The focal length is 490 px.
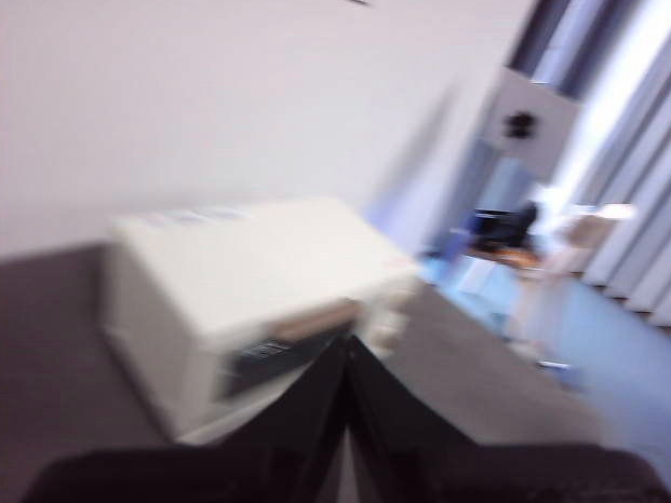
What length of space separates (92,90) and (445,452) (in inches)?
30.29

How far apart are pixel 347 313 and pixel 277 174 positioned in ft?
1.76

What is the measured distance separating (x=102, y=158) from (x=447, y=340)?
674 millimetres

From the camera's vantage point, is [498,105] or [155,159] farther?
[498,105]

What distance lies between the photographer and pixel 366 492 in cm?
9.7

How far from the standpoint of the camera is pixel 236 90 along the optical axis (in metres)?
0.86

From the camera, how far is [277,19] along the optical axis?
33.00 inches

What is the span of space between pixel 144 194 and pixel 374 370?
83.0cm

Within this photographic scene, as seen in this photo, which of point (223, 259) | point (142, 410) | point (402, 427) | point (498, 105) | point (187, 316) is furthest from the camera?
point (498, 105)

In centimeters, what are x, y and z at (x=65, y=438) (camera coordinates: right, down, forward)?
(-30.6, 21.3, 56.4)

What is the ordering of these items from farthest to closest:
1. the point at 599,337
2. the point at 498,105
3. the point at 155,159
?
1. the point at 599,337
2. the point at 498,105
3. the point at 155,159

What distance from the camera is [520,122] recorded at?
127.6cm

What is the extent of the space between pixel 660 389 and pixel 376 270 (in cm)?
245.1

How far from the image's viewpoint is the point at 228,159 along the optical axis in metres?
0.94

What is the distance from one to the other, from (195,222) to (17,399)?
291 millimetres

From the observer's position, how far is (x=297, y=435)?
0.268 feet

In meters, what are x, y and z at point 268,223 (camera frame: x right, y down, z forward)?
(-0.092, -0.038, 0.678)

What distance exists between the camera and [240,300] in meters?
0.53

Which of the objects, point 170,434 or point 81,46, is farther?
point 81,46

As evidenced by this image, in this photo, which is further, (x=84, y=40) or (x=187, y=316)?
(x=84, y=40)

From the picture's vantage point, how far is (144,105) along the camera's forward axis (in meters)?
0.76

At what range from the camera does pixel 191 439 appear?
0.57 m

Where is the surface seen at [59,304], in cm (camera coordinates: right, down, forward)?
(-39.9, 7.8, 72.4)
